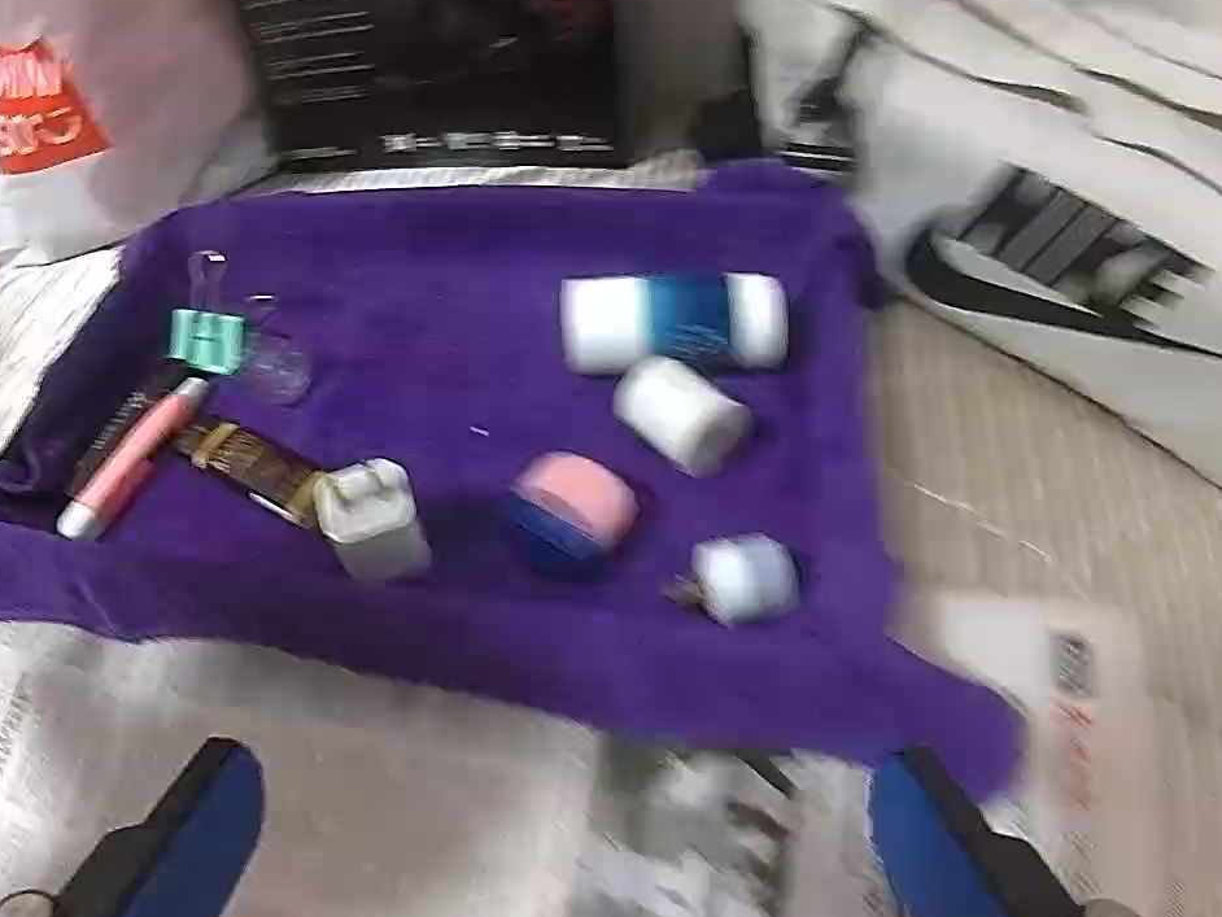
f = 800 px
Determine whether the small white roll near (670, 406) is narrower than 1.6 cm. No
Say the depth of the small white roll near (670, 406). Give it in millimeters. Roughly 258 mm.
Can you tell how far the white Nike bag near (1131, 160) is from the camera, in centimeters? I'd say 20.5 cm.
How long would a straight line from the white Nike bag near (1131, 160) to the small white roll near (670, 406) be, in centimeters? Estimated: 19.4 cm.
